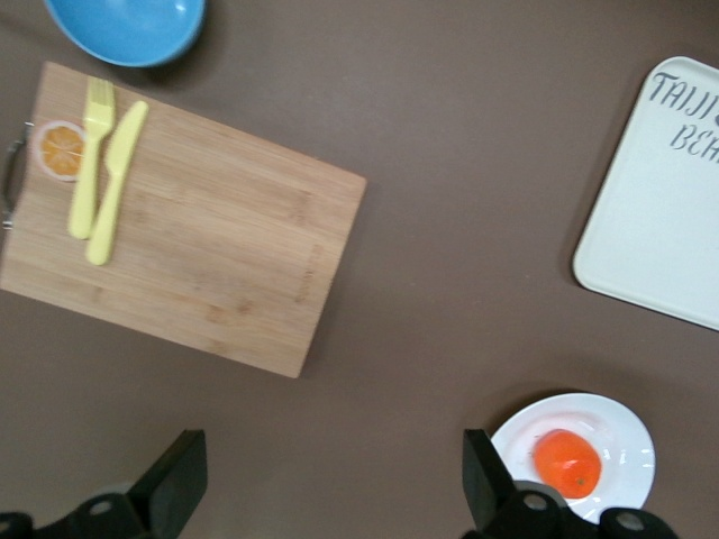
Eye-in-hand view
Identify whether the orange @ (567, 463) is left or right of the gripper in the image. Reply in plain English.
From the hand's current position, the orange @ (567, 463) is to the right.
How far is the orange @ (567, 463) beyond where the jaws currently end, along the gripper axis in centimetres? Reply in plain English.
For the fingertips to be even with the orange @ (567, 463), the arm must advance 32.1 cm.
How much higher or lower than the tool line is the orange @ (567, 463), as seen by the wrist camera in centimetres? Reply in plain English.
Looking through the wrist camera, the vertical separation between the gripper's forward line and the orange @ (567, 463) is 18.5 cm down.
